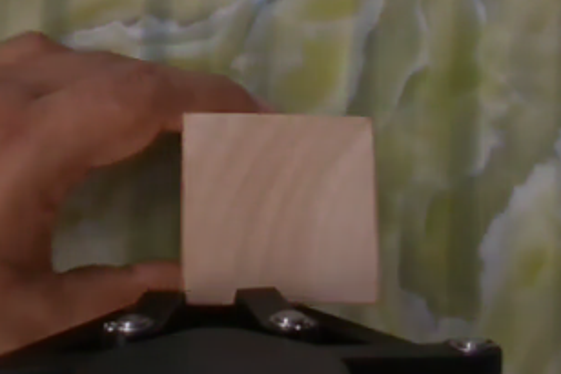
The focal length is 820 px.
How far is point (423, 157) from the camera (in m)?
0.312
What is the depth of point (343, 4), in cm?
31.9
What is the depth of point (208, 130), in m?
0.192
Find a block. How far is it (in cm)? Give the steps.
Position in the image: (277, 168)
Edge pixels: (183, 209), (376, 209)
Span in pixels = 376 − 183 = 193 px
True span ≈ 4.5 cm
Depth = focal length × true span ÷ span in pixels = 820 × 4.5 ÷ 193 = 19.1 cm
